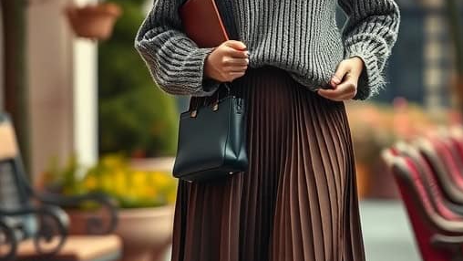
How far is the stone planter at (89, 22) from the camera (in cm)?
1662.9
